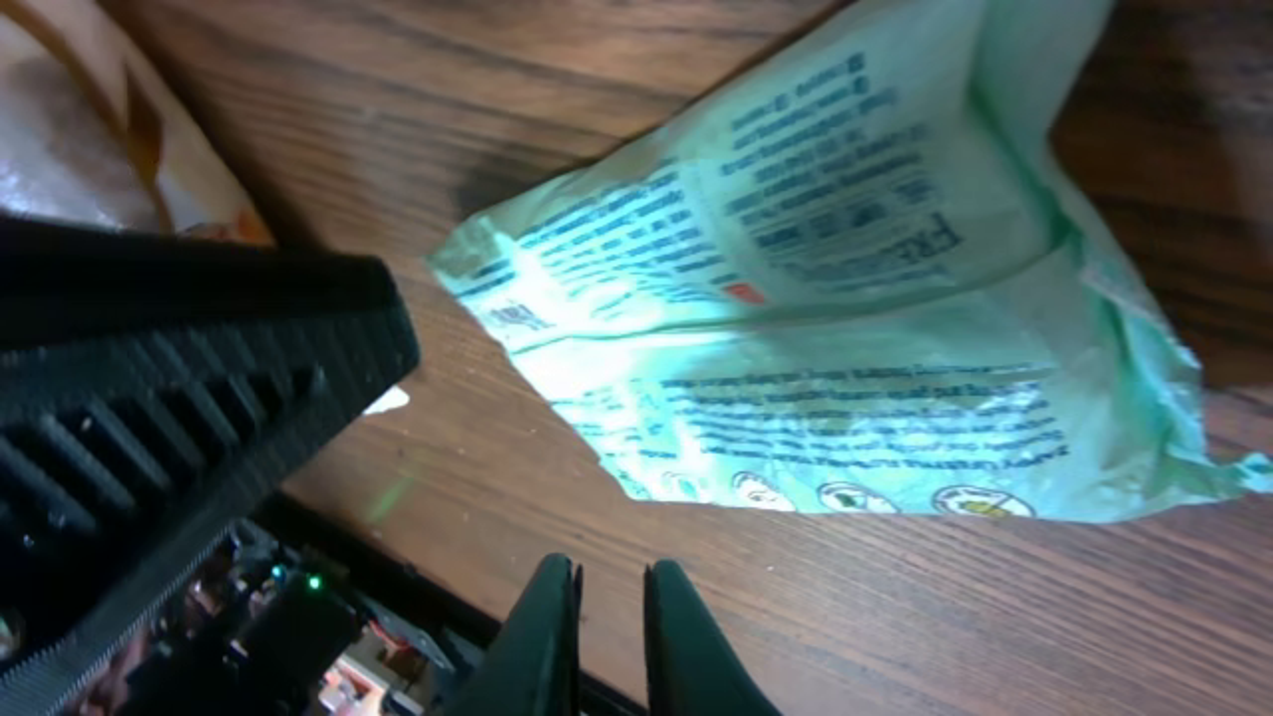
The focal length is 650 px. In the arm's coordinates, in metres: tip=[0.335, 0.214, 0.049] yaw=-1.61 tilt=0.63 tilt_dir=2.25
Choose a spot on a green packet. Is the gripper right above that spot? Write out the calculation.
Green packet: pixel (816, 301)
Where the gripper would land: (716, 440)
Gap right in the picture ≈ 0.010 m
Gap up in the picture ≈ 0.039 m
Picture right, in the arm's axes = (cos(yaw), sin(yaw)) = (cos(-1.61), sin(-1.61)) = (-0.039, -0.999)
Picture up, in the arm's axes = (-sin(yaw), cos(yaw)) = (0.999, -0.039)
Move = gap right * picture right + gap up * picture up = 0.010 * (-0.039, -0.999) + 0.039 * (0.999, -0.039) = (0.039, -0.012) m
New position = tip + move = (0.335, 0.214) + (0.039, -0.012) = (0.374, 0.202) m
Distance to move = sqrt(0.039^2 + (-0.012)^2) = 0.041 m
Lined up (within 0.02 m)? 0.041 >= 0.02, so no
